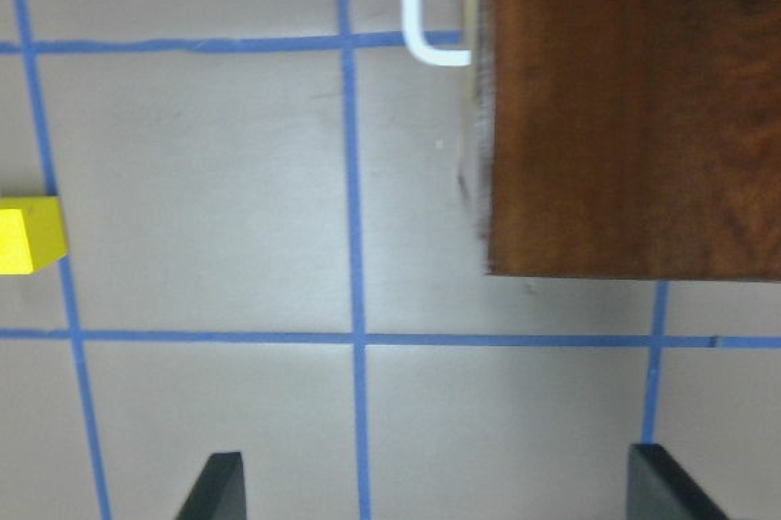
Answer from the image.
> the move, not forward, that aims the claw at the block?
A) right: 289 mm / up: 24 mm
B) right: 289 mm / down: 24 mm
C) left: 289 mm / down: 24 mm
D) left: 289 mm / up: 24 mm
D
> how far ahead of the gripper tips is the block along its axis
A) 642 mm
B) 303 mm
B
